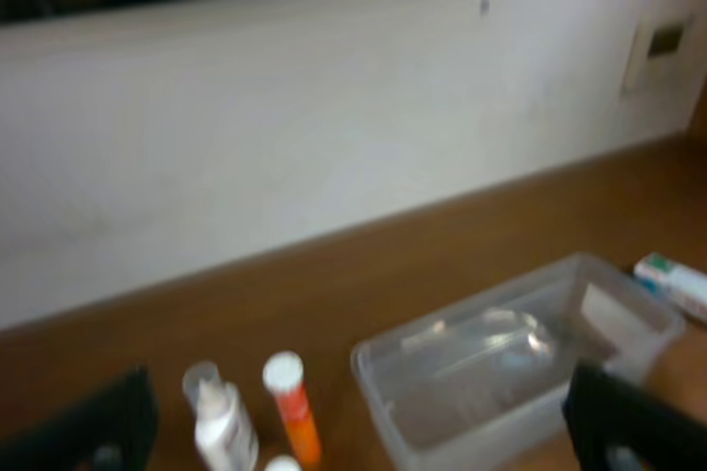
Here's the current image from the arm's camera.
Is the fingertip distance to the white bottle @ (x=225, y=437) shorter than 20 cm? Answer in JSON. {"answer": false}
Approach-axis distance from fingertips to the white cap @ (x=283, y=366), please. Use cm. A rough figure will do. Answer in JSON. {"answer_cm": 21}
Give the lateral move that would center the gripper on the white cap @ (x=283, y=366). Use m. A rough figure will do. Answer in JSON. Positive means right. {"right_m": -0.07}
